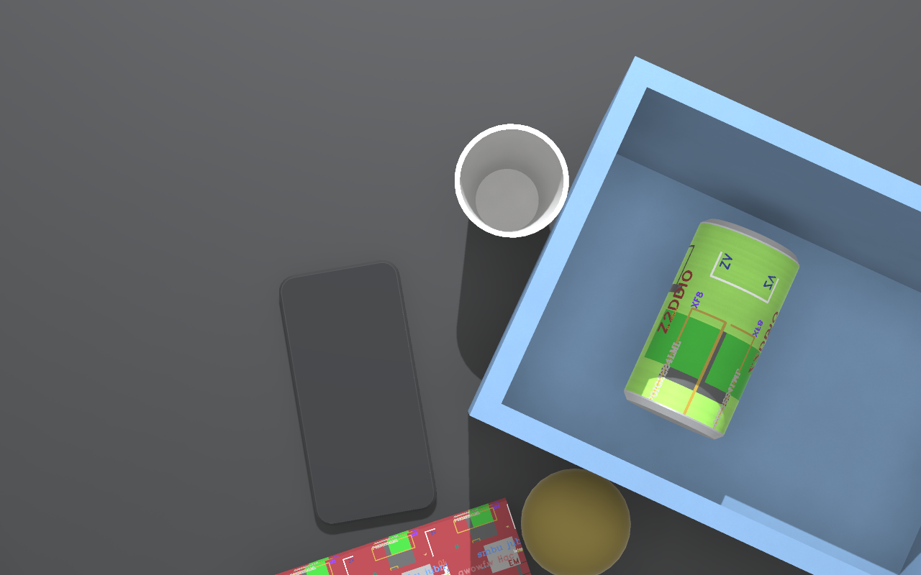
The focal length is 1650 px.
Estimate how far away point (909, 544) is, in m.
1.035
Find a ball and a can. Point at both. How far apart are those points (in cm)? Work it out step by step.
Ball: pixel (575, 523), depth ≈ 97.3 cm
Can: pixel (712, 327), depth ≈ 97.8 cm
Offset in the image plane ≈ 14.1 cm
Depth offset = 97.8 − 97.3 = 0.5 cm
Distance = √(offset in the image plane² + depth offset²) = √(14.1² + 0.5²) = 14.1 cm
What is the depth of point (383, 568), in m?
1.011
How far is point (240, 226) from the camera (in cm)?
105.1
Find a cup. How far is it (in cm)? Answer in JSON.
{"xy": [511, 180], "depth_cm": 104.9}
